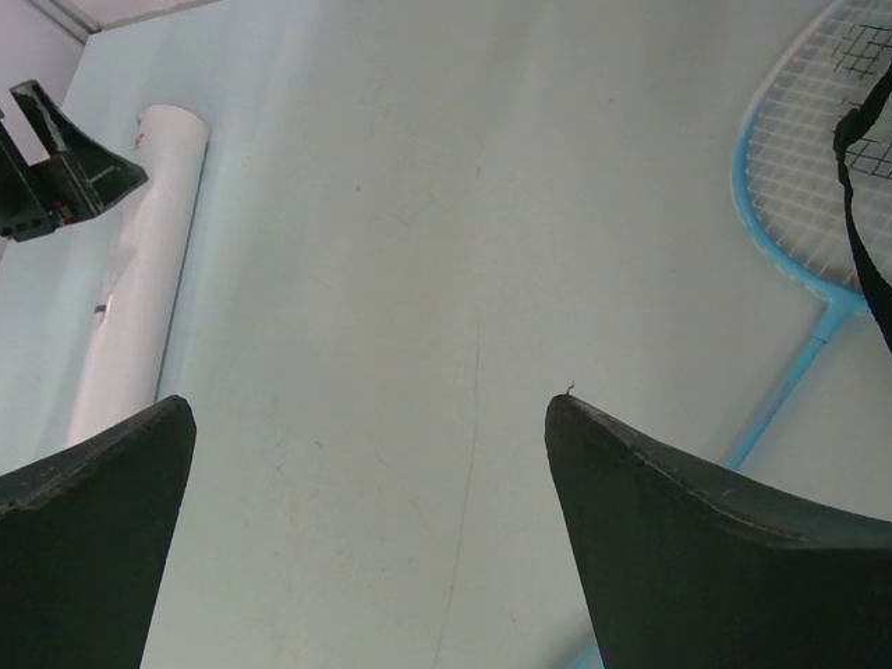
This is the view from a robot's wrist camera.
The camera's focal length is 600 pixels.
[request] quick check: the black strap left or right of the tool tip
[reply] Right
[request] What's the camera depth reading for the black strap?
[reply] ~29.1 cm
